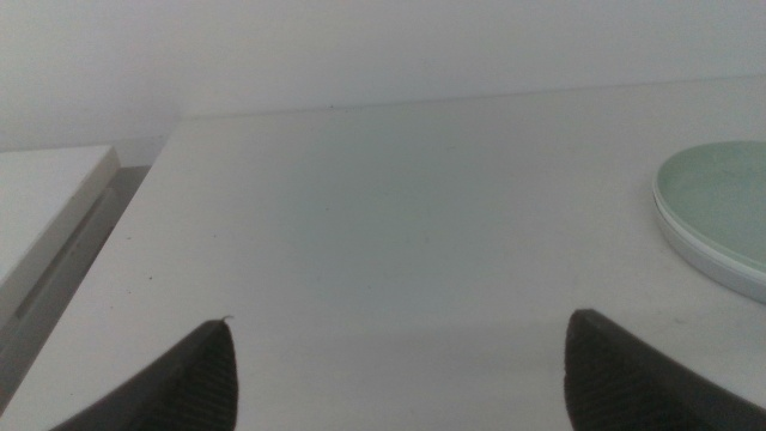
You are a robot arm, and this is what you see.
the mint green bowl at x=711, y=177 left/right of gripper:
right
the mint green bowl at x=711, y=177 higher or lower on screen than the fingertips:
higher
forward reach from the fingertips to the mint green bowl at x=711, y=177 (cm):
30.1
